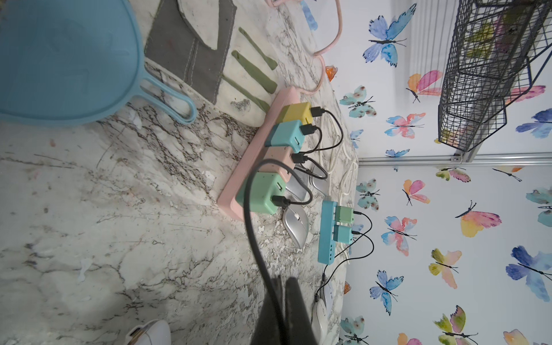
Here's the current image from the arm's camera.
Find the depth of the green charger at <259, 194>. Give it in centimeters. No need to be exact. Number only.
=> 21
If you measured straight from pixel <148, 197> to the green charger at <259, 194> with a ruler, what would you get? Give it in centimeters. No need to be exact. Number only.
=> 10
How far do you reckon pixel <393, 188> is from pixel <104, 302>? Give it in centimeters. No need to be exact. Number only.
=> 99
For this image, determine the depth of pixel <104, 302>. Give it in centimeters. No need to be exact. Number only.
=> 15
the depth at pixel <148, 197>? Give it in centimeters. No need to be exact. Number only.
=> 17
